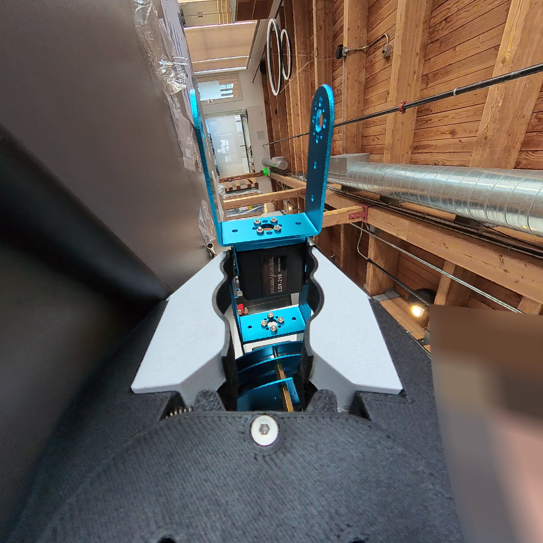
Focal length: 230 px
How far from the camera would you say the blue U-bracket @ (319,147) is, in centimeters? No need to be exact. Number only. 11
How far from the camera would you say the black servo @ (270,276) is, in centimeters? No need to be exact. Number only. 14
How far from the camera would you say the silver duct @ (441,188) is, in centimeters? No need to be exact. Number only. 184
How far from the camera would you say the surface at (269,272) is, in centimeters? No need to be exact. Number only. 14
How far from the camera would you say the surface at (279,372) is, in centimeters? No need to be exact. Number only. 17
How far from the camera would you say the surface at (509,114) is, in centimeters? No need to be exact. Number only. 170
